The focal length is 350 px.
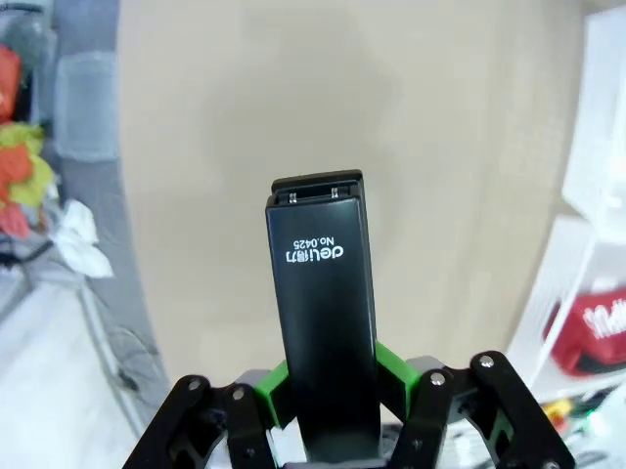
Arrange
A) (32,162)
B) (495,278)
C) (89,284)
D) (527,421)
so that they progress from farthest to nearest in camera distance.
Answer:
(89,284)
(32,162)
(495,278)
(527,421)

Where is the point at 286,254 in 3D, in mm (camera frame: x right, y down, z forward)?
(-8, 4, 101)

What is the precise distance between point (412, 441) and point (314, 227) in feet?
0.207

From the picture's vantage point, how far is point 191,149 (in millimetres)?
284

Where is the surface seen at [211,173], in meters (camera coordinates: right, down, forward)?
(-0.088, -0.058, 0.293)

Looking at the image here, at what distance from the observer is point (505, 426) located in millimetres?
81

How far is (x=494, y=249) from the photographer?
32.2 cm

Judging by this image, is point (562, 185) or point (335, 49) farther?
point (562, 185)

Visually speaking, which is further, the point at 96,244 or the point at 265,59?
the point at 96,244

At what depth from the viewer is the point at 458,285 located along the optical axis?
13.38 inches

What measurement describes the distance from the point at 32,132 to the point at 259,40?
129.8 cm

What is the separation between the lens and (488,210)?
1.001 ft

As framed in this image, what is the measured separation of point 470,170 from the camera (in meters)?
0.289

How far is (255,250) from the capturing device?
325mm

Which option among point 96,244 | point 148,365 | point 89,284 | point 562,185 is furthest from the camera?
point 148,365

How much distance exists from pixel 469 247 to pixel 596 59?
22.7 cm

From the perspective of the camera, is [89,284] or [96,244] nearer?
[96,244]

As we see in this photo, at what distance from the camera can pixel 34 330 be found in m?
1.077

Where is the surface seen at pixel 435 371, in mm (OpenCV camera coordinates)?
(39, 42, 105)

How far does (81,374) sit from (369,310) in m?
1.717

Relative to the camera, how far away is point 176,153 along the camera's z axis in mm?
285

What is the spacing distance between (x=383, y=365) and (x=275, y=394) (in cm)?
3.8

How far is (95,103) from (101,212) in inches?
17.52
